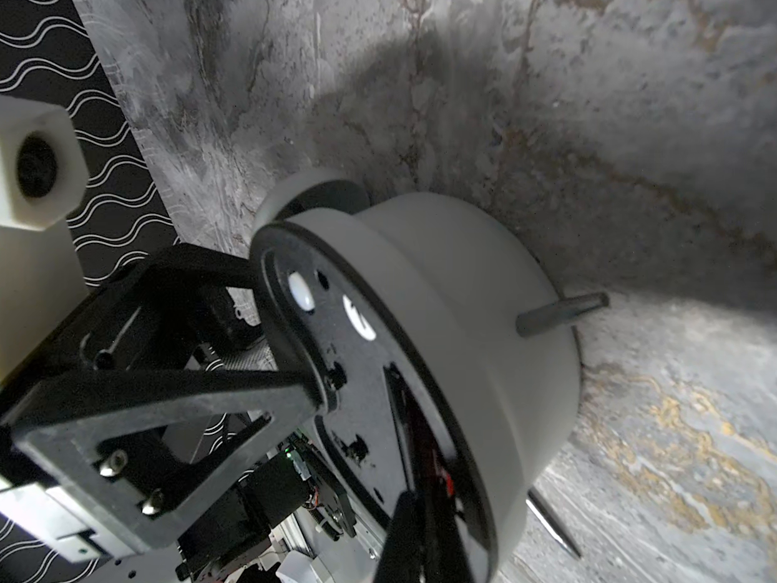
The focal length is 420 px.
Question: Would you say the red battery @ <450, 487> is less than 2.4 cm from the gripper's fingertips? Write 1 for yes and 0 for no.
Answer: 1

